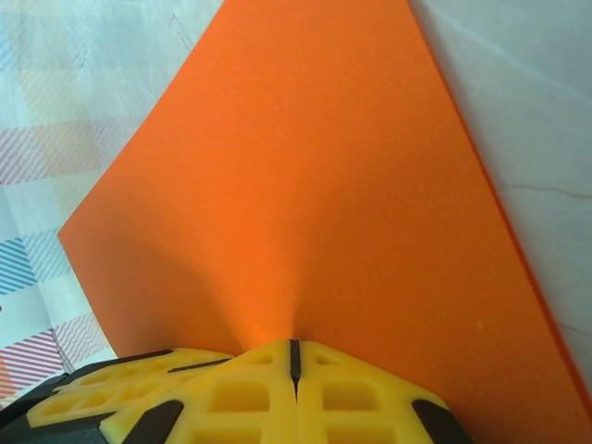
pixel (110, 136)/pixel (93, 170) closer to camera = Pixel (110, 136)
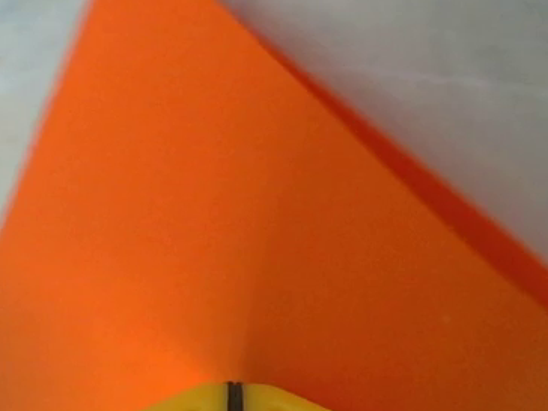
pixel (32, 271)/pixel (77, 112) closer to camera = Pixel (77, 112)
